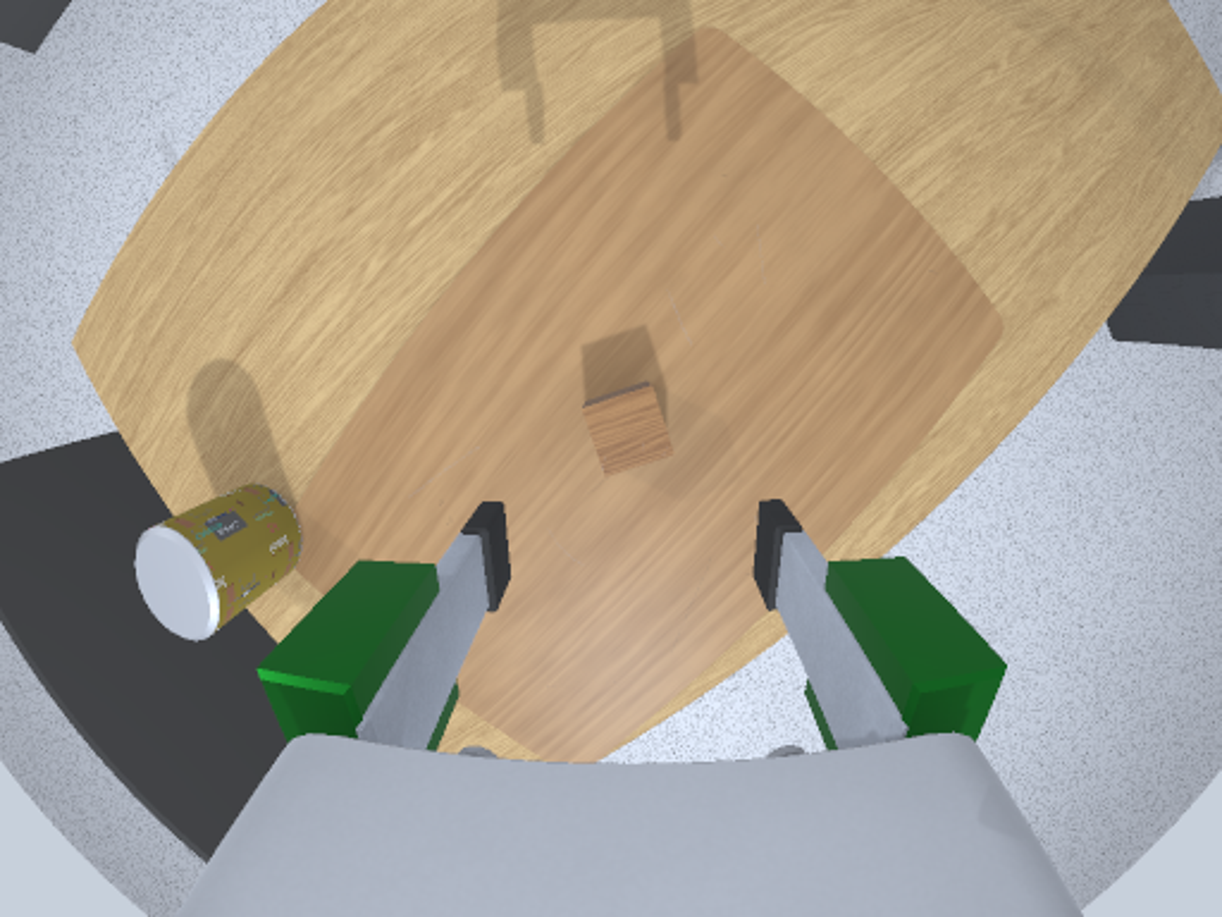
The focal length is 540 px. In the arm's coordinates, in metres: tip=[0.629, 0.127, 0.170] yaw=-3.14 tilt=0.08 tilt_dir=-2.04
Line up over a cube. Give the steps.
Cube: pixel (626, 428)
Where the gripper would land: (620, 436)
Error right in the image ≈ 0.003 m
Error up in the image ≈ 0.004 m
Image right, in the arm's axes = (cos(yaw), sin(yaw)) = (cos(-3.14), sin(-3.14)) = (-1.000, -0.002)
Image up, in the arm's axes = (-sin(yaw), cos(yaw)) = (0.002, -1.000)
Move = error right · image right + error up · image up = 0.003 · (-1.000, -0.002) + 0.004 · (0.002, -1.000) = (-0.003, -0.004) m
Goal = tip + move = (0.629, 0.127) + (-0.003, -0.004) = (0.626, 0.123) m
Distance to move = √((-0.003)² + (-0.004)²) = 0.005 m
Lined up to begin with (within 0.02 m)? 0.005 < 0.02, so yes
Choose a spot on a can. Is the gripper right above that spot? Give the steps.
Can: pixel (215, 559)
Where the gripper would land: (620, 436)
Error right in the image ≈ -0.232 m
Error up in the image ≈ -0.056 m
Image right, in the arm's axes = (cos(yaw), sin(yaw)) = (cos(-3.14), sin(-3.14)) = (-1.000, -0.002)
Image up, in the arm's axes = (-sin(yaw), cos(yaw)) = (0.002, -1.000)
Move = error right · image right + error up · image up = -0.232 · (-1.000, -0.002) + (-0.056) · (0.002, -1.000) = (0.232, 0.056) m
Goal = tip + move = (0.629, 0.127) + (0.232, 0.056) = (0.861, 0.183) m
Distance to move = √(0.232² + 0.056²) = 0.239 m
Lined up (within 0.02 m)? 0.239 ≥ 0.02, so no
